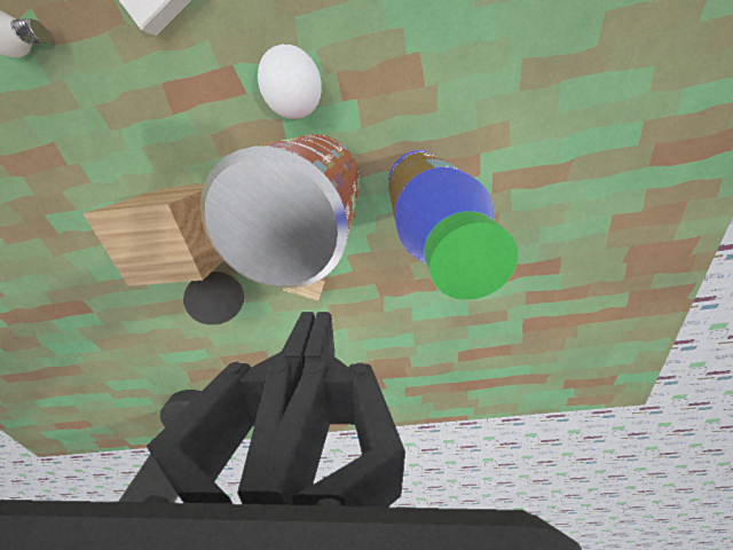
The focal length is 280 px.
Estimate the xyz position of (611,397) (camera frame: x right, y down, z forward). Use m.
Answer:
(0.309, 0.154, 0.348)

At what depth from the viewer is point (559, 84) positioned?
0.631ft

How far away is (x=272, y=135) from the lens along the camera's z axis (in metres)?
0.213

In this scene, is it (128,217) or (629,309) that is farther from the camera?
(629,309)

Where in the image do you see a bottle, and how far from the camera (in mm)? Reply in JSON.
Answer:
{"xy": [460, 238], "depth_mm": 91}

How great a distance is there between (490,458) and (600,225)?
241.6cm

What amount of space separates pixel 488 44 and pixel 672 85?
0.134 meters

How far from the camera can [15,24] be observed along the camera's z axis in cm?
17.1

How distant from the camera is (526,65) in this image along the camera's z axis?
188mm

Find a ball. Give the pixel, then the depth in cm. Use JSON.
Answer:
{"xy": [289, 81], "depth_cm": 16.3}

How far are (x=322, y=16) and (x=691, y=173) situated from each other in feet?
0.989

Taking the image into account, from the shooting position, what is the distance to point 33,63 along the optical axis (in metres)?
0.195

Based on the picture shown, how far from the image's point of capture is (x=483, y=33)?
180 millimetres

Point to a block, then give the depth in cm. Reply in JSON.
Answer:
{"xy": [157, 236], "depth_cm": 17.8}

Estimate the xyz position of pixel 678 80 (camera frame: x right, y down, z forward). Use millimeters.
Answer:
(215, -134, 190)

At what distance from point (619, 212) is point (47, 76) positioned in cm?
45.5

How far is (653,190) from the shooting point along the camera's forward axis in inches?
8.87

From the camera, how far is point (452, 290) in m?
0.101

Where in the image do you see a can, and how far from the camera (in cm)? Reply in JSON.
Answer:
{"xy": [282, 209], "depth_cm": 11.7}

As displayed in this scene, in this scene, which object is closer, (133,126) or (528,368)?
(133,126)

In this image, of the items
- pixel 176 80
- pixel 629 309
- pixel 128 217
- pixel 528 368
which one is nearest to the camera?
pixel 128 217

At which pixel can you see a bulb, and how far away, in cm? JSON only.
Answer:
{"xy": [20, 36], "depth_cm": 17.4}
